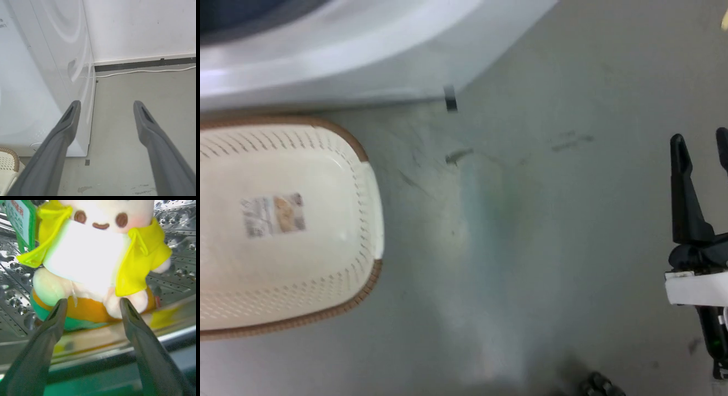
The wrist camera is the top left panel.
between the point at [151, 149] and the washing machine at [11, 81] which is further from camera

It's the washing machine at [11, 81].

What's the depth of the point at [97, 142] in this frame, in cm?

That's 52.7 centimeters.

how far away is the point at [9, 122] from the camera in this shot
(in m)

About 0.324 meters.

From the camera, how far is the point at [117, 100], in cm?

About 66.1 centimeters.

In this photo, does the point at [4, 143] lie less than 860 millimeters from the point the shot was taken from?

yes

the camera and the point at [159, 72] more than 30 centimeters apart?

yes

